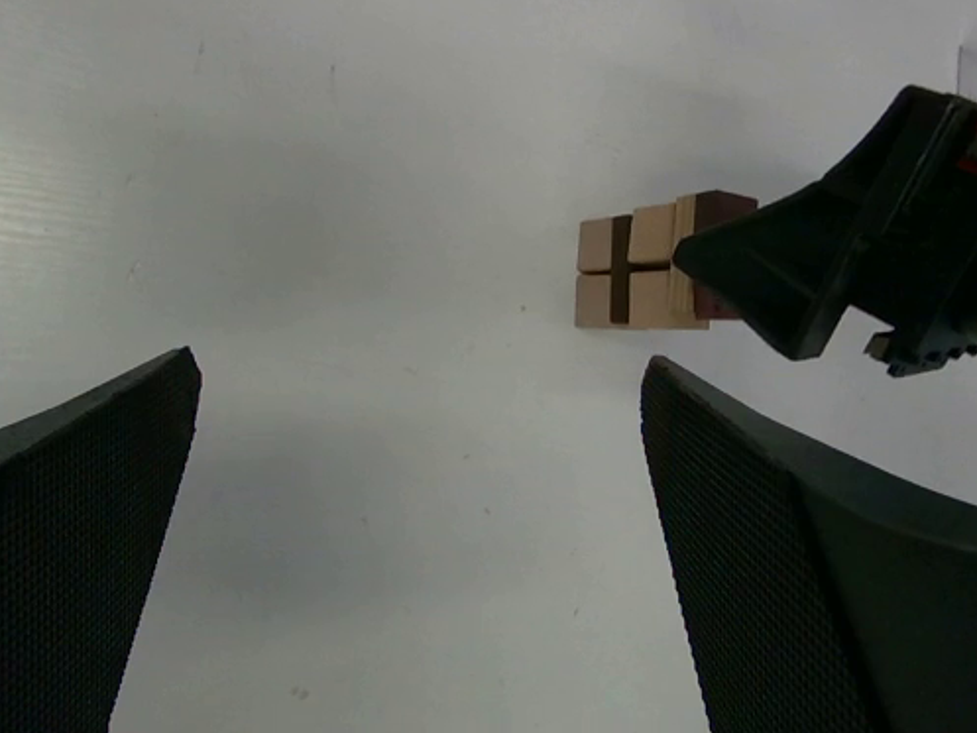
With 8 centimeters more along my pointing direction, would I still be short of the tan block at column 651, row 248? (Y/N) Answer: Y
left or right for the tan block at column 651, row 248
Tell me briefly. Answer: The tan block at column 651, row 248? right.
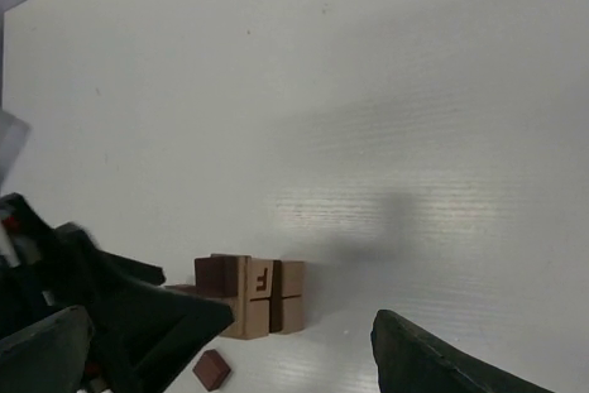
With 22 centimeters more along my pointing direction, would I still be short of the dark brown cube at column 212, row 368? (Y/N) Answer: N
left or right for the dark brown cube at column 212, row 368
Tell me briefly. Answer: The dark brown cube at column 212, row 368? left.
